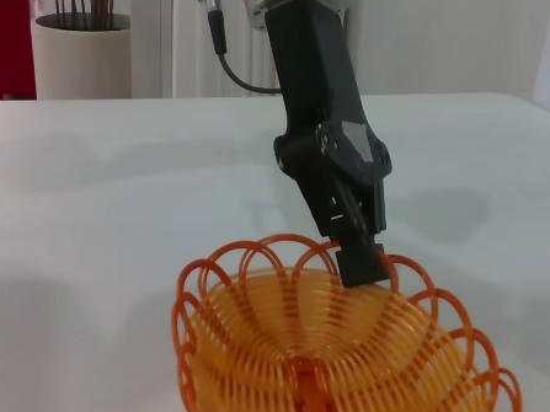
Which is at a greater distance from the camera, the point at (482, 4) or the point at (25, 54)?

The point at (25, 54) sits farther back.

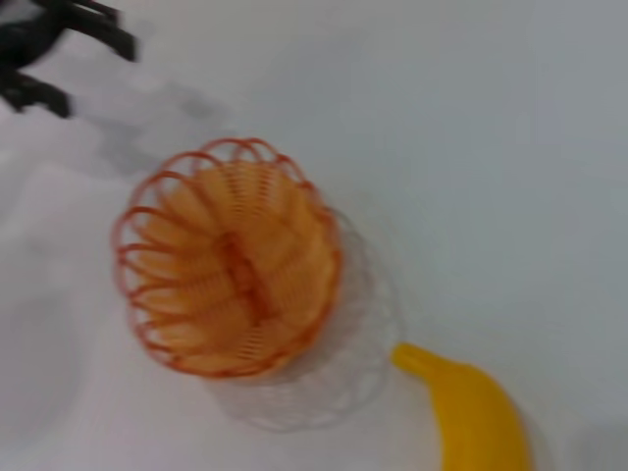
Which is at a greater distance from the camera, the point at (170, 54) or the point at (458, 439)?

The point at (170, 54) sits farther back.

